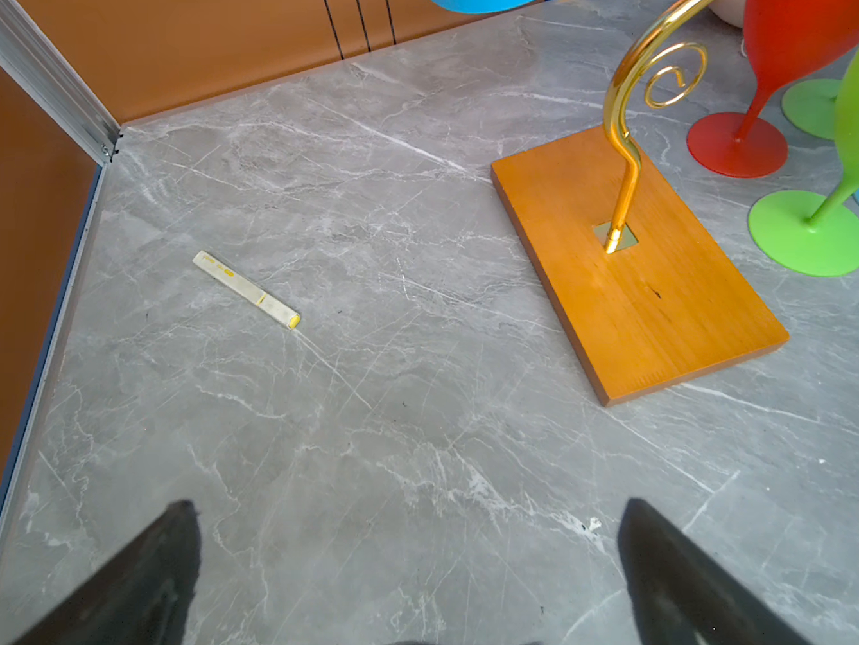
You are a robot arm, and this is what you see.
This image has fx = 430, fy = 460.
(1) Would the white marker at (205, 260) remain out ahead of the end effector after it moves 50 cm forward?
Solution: Nope.
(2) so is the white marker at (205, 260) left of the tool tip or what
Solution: Yep.
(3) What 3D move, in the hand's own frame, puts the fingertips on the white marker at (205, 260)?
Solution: 18.8 cm left, then 8.0 cm down, then 30.9 cm forward.
